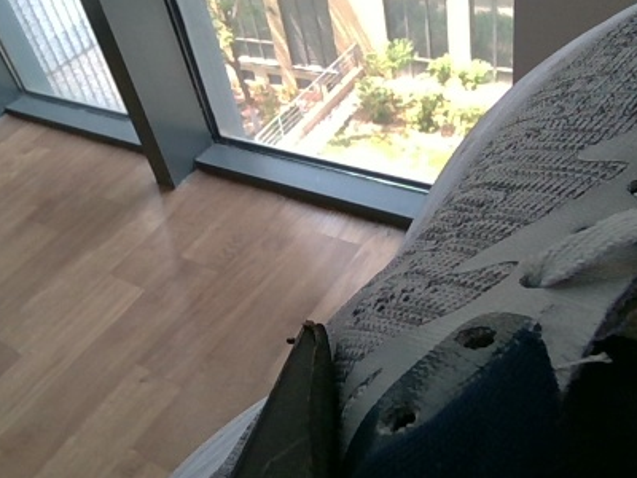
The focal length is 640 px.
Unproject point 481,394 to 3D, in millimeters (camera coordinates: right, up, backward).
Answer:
(18, -17, -71)

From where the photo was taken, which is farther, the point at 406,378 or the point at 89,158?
the point at 89,158

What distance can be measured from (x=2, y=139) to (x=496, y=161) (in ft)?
6.72

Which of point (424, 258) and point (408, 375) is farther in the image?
point (424, 258)

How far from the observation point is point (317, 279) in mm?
1161

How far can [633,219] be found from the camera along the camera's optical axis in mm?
90

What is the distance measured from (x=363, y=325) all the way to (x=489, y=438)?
34 millimetres

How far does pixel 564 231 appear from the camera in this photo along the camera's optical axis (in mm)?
101

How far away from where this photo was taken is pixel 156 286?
1.23 m

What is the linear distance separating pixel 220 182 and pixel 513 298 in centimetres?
140.6

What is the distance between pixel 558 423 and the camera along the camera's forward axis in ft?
0.25

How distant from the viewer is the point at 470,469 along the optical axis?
70mm

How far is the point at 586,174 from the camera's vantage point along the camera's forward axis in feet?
0.37

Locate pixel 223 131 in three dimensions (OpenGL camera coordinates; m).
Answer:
(-0.237, 0.269, -1.564)

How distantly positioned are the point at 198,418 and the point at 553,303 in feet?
3.14

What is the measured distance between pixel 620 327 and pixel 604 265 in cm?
1.0

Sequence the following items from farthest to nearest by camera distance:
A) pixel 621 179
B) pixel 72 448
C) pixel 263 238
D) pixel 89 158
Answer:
pixel 89 158
pixel 263 238
pixel 72 448
pixel 621 179

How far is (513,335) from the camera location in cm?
7.5

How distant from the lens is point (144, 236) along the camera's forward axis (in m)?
1.36

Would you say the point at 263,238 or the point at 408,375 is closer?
the point at 408,375

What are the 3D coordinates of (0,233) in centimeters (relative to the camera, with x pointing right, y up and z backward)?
(-76.6, 1.3, -147.8)

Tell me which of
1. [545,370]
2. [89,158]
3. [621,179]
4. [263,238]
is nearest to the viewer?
[545,370]
